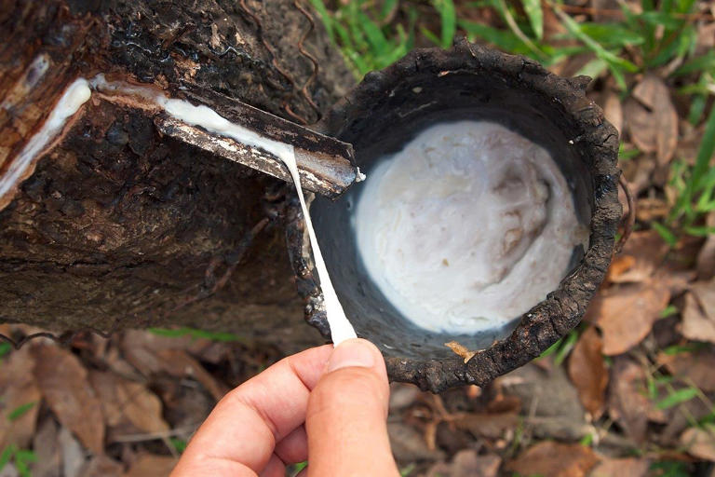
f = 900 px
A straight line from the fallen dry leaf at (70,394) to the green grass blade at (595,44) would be 33.0 cm long.
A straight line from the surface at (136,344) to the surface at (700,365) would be 29.9 cm long.
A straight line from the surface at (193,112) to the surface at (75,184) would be 4.3 cm long.
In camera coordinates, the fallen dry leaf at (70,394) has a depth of 48.9 cm.
